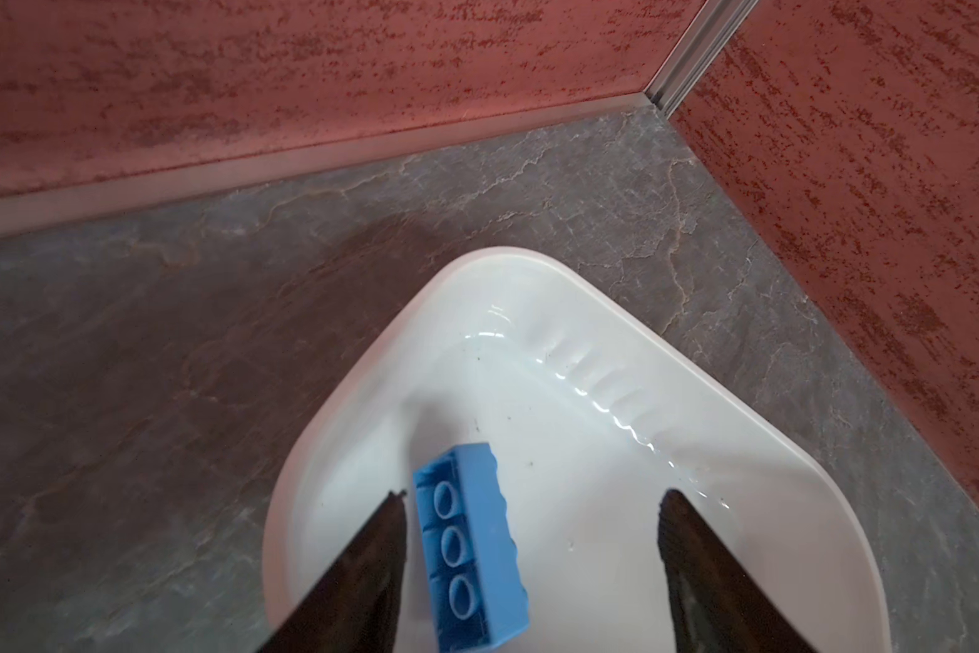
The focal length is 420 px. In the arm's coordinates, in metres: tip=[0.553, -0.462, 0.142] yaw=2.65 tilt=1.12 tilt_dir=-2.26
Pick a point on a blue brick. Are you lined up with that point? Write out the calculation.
Blue brick: at (477, 594)
Spot straight below the gripper: (445, 551)
Offset right in the image: about 0.012 m
Offset up in the image: about -0.013 m
Image right, in the arm's axes = (cos(yaw), sin(yaw)) = (cos(2.65), sin(2.65)) = (-0.882, 0.472)
Image up, in the arm's axes = (-sin(yaw), cos(yaw)) = (-0.472, -0.882)
Move = offset right * image right + offset up * image up = 0.012 * (-0.882, 0.472) + (-0.013) * (-0.472, -0.882) = (-0.004, 0.017) m
Target = tip + move = (0.553, -0.462) + (-0.004, 0.017) = (0.549, -0.445) m
Length of the move = sqrt((-0.004)^2 + 0.017^2) = 0.017 m
Lined up (within 0.02 m)? 0.017 < 0.02, so yes
